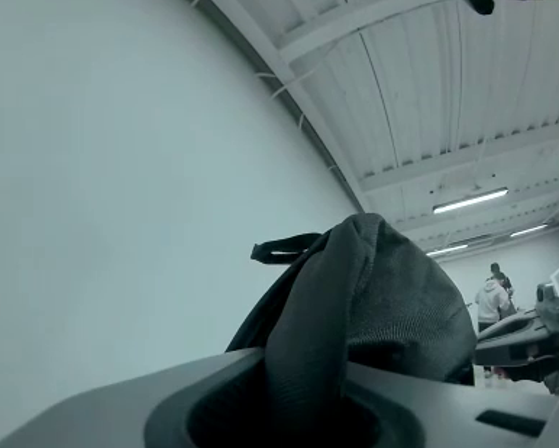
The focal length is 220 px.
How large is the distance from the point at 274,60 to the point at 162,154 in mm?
1165

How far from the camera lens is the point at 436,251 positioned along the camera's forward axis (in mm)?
5343

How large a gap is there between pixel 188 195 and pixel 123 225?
234mm

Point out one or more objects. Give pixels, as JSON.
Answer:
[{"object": "black strap", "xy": [306, 383]}, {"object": "backpack", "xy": [393, 296]}]

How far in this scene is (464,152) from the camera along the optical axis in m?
2.227

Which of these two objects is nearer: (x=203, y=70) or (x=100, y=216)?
(x=100, y=216)

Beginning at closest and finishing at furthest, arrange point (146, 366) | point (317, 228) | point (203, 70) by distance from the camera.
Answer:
point (146, 366)
point (203, 70)
point (317, 228)

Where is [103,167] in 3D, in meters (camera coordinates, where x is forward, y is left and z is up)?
(0.430, 0.410, 0.140)

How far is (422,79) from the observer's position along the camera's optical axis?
155.2 cm

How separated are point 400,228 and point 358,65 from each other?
11.780 ft

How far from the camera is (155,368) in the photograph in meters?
0.385

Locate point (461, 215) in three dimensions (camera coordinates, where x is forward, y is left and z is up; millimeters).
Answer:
(3596, -3544, 232)

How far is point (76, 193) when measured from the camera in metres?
0.362

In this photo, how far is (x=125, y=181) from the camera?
1.546 ft

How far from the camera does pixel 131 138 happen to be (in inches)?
20.16

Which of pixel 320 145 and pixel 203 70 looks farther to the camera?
pixel 320 145

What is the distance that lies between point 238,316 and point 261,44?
1525mm

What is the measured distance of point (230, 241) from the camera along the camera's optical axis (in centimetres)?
74.3
